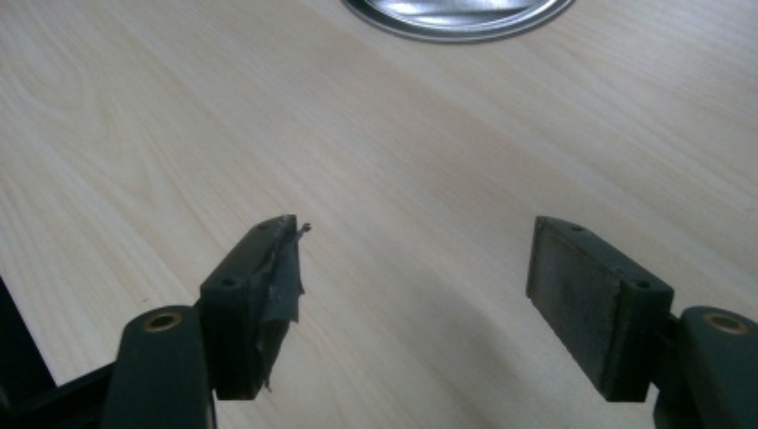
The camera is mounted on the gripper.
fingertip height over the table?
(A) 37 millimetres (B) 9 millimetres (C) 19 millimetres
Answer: (A) 37 millimetres
